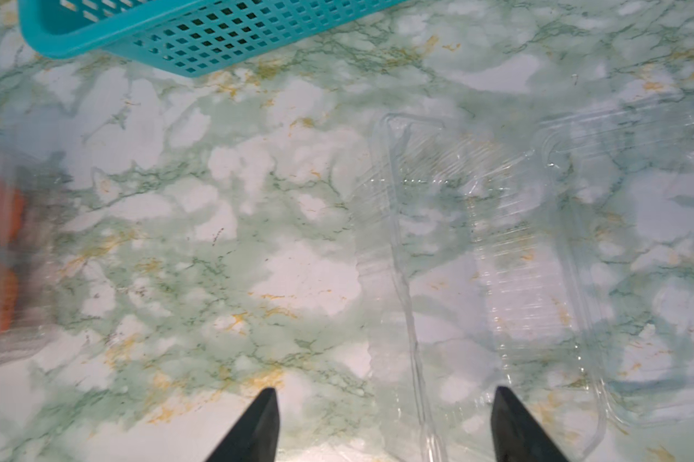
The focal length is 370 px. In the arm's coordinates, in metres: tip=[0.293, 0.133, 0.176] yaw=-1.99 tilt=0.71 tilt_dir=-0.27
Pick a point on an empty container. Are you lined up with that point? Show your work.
Empty container: at (483, 230)
Where the gripper would land if it went straight down: (406, 337)
Error right in the image ≈ 0.056 m
Error up in the image ≈ 0.070 m
Image right, in the arm's axes = (cos(yaw), sin(yaw)) = (cos(-1.99), sin(-1.99)) = (-0.407, -0.913)
Image up, in the arm's axes = (-sin(yaw), cos(yaw)) = (0.913, -0.407)
Move = error right × image right + error up × image up = 0.056 × (-0.407, -0.913) + 0.070 × (0.913, -0.407) = (0.041, -0.080) m
New position = tip + move = (0.293, 0.133) + (0.041, -0.080) = (0.334, 0.053) m
Length of the move = √(0.041² + (-0.080)²) = 0.090 m
Lined up (within 0.02 m)? 0.090 ≥ 0.02, so no
